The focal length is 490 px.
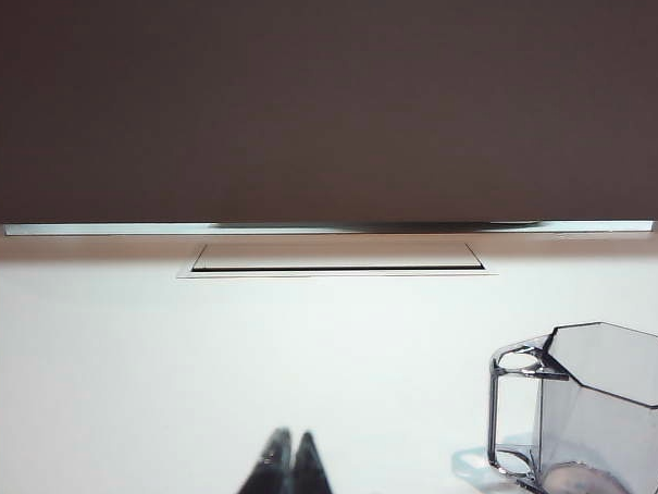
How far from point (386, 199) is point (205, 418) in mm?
430

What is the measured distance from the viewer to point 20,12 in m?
0.61

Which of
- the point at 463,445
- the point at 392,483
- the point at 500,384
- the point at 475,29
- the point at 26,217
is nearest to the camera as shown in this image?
the point at 392,483

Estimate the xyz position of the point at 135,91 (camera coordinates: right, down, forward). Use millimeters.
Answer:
(-248, -199, 648)

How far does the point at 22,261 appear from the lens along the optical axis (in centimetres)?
66.3

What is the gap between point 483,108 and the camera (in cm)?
65.8

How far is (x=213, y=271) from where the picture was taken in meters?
0.63

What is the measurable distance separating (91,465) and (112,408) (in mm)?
57

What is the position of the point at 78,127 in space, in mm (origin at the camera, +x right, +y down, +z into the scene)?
(-330, -157, 667)

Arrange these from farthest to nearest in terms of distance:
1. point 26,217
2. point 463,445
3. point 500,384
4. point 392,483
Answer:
point 26,217 → point 500,384 → point 463,445 → point 392,483

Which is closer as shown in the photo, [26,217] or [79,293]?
[79,293]

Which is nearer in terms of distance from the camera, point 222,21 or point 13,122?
point 222,21

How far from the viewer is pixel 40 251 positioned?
69.6 cm

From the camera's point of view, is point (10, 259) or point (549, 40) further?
point (10, 259)

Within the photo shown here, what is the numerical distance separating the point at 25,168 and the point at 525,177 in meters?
0.69

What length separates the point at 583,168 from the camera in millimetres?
694

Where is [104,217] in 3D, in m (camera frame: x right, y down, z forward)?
(-0.321, -0.043, 0.722)

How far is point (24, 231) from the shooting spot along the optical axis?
752 millimetres

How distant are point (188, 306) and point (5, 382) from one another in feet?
0.57

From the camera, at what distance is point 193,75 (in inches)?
25.18

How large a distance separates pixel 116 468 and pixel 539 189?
0.63 m

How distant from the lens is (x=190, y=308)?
0.54m

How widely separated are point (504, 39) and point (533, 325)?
365 millimetres
